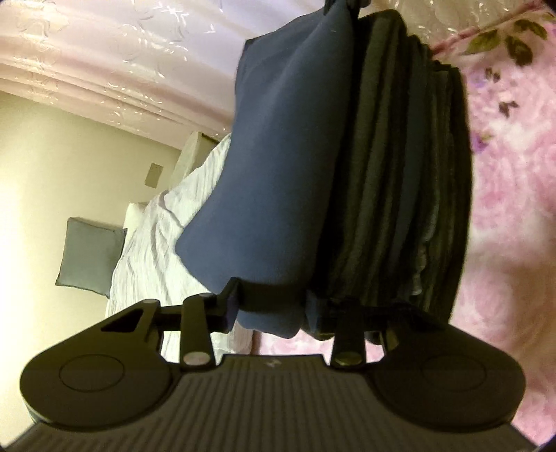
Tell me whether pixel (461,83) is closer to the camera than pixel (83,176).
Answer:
Yep.
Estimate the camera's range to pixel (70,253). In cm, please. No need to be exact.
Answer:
About 116 centimeters.
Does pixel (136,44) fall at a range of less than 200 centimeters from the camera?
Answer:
Yep.
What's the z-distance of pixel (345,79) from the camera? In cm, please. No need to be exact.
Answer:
About 14 centimeters.
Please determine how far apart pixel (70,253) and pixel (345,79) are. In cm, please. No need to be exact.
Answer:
About 161 centimeters.
